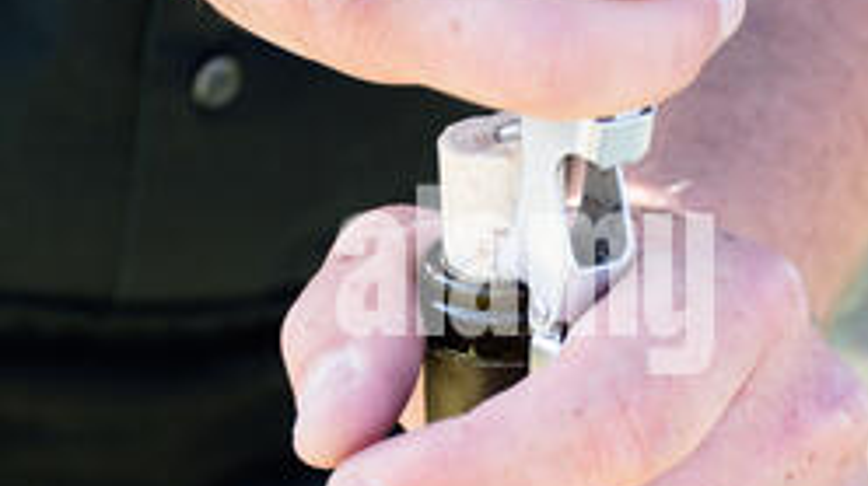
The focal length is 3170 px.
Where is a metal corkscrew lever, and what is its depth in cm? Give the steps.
Location: (575, 215)
Endpoints: (540, 365), (596, 117)
Size in the image = √((596 - 540)² + (365 - 117)²) = 254 px
Real size ≈ 4.0 cm
Depth = focal length · real size / size in the image = 3170 · 4.0 / 254 = 49.9 cm
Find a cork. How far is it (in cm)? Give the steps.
Location: (481, 194)
Endpoints: (477, 281), (481, 117)
Size in the image = √((481 - 477)² + (281 - 117)²) = 164 px
Real size ≈ 2.6 cm
Depth = focal length · real size / size in the image = 3170 · 2.6 / 164 = 50.3 cm
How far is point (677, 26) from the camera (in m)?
0.478
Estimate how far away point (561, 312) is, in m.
0.506
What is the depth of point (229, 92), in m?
0.687
